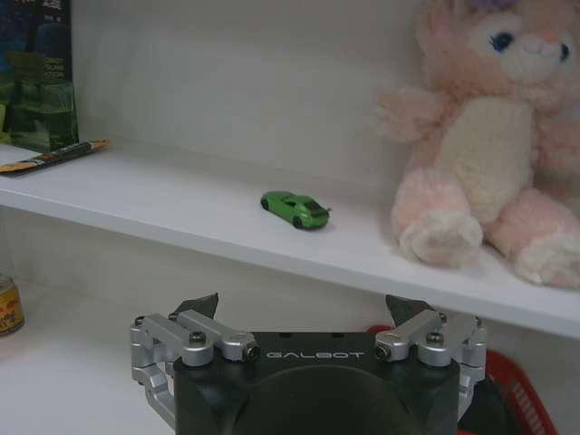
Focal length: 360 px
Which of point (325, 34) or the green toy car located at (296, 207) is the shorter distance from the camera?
The green toy car located at (296, 207).
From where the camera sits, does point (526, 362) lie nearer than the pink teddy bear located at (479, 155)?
No.
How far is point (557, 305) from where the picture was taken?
29.8 centimeters.
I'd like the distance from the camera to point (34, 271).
75.4 centimeters.
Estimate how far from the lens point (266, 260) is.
33.1 centimeters.
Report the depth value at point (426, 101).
39.3 centimeters.
